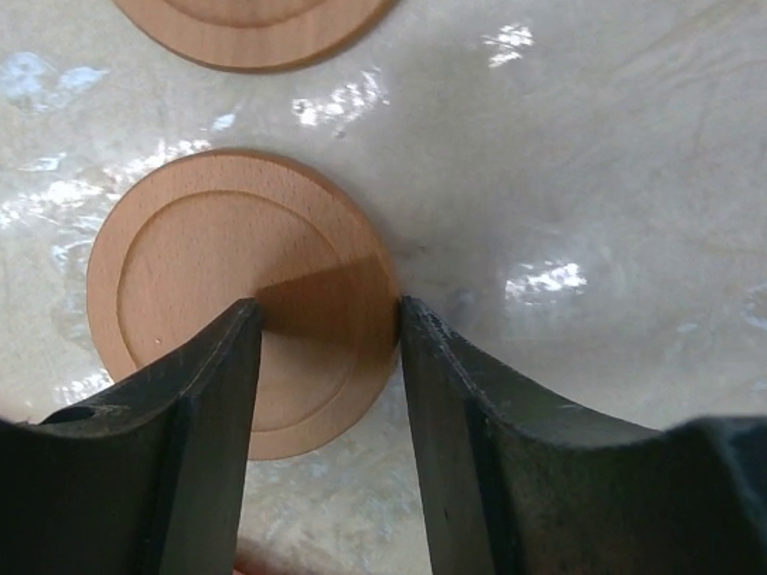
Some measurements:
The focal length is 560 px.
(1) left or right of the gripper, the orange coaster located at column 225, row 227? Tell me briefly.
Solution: Looks like left.
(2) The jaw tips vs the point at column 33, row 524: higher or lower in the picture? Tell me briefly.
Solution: In the picture, the jaw tips appear higher than the point at column 33, row 524.
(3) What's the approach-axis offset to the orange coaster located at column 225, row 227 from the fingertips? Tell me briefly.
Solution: Around 1.7 cm to go.
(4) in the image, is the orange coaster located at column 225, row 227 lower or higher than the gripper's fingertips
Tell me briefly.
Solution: The orange coaster located at column 225, row 227 is higher in the image.
